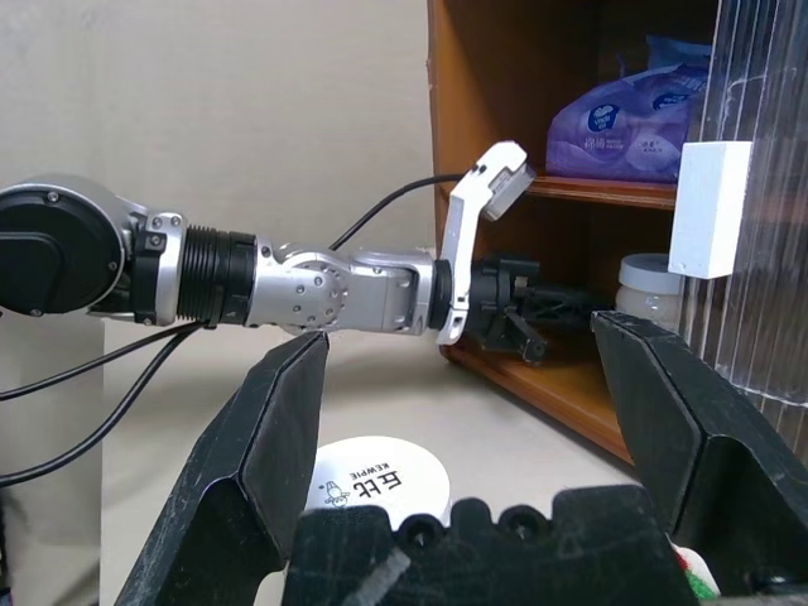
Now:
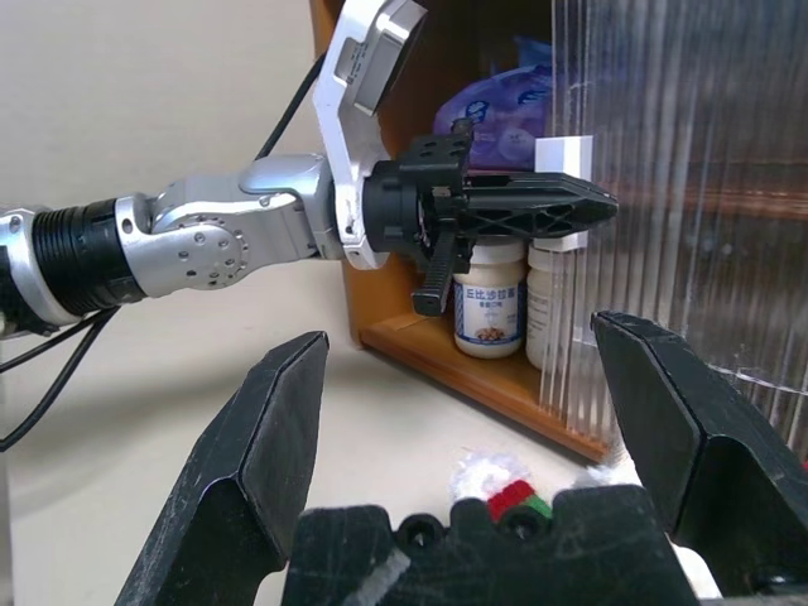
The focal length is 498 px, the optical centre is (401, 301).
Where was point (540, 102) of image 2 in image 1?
[684, 105]
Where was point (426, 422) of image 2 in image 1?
[522, 454]
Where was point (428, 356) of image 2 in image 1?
[527, 381]
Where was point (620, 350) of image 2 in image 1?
on the gripper
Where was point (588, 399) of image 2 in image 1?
hidden
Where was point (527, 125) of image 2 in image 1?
[665, 131]
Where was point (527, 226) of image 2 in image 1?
moved
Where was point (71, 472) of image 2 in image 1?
[158, 466]
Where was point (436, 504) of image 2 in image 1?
hidden
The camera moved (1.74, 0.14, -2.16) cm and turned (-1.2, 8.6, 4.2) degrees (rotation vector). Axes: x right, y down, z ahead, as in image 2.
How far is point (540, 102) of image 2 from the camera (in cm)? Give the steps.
Match in image 1: (684, 105)
Lens distortion: small
Without the rotation = (684, 105) rotated by (1.2, -8.6, -4.2) degrees = (580, 90)
Shift in x = 580 - 540 = 40 px
Pixels from centre = 580 - 401 = 179 px
Depth = (focal length · move right - pixels from centre · move ahead) / shift = (498 · 1.74 - 179 · (-2.16)) / 40 = (866.52 - (-386.64)) / 40 = 1253.16 / 40 = 31.3 cm
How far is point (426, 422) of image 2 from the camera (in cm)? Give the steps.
Match in image 1: (522, 454)
Lens distortion: small
Without the rotation = (522, 454) rotated by (1.2, -8.6, -4.2) degrees = (455, 433)
Shift in x = 455 - 426 = 29 px
Pixels from centre = 455 - 401 = 54 px
Depth = (focal length · move right - pixels from centre · move ahead) / shift = (498 · 1.74 - 54 · (-2.16)) / 29 = (866.52 - (-116.64)) / 29 = 983.16 / 29 = 33.9 cm
